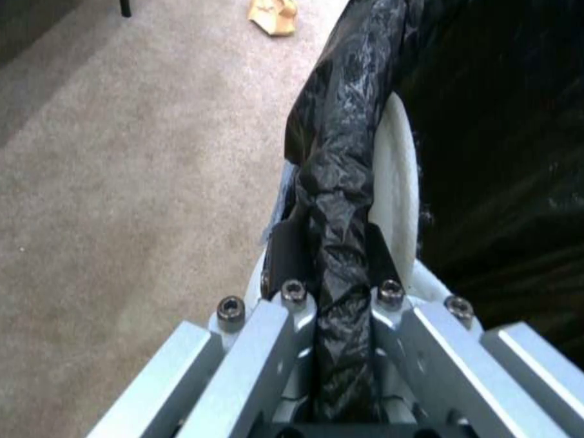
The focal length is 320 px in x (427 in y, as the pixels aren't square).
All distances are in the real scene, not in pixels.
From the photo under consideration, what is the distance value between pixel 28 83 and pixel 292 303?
0.839 m

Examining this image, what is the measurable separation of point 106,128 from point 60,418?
0.430m

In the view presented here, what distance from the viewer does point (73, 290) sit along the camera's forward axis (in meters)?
0.489

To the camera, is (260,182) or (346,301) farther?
(260,182)

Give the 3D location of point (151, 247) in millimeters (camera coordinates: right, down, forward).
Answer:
(-248, 37, 556)

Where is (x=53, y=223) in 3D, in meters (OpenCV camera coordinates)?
(-0.404, 0.006, 0.532)

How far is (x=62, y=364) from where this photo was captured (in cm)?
43.8

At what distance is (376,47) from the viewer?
117mm

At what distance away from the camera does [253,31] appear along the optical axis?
3.239 feet

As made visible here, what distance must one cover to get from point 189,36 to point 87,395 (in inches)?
28.92

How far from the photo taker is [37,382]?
42.2cm

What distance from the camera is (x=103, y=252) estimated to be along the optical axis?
0.530 meters

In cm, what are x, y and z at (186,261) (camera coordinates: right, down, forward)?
(-18.6, 5.6, 55.9)

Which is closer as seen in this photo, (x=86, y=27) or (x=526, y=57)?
(x=526, y=57)

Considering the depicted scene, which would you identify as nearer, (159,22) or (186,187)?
(186,187)

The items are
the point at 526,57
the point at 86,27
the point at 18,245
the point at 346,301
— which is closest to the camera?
the point at 346,301

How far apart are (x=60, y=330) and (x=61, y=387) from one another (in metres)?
0.065

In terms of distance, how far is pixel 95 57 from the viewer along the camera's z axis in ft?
2.484

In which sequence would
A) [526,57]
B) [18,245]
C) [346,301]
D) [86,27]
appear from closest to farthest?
1. [346,301]
2. [526,57]
3. [18,245]
4. [86,27]

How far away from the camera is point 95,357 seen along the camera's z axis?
45.2 centimetres

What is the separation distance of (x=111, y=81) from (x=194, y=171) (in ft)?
0.923

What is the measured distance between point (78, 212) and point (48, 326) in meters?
0.161

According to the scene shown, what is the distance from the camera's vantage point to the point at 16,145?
589 mm
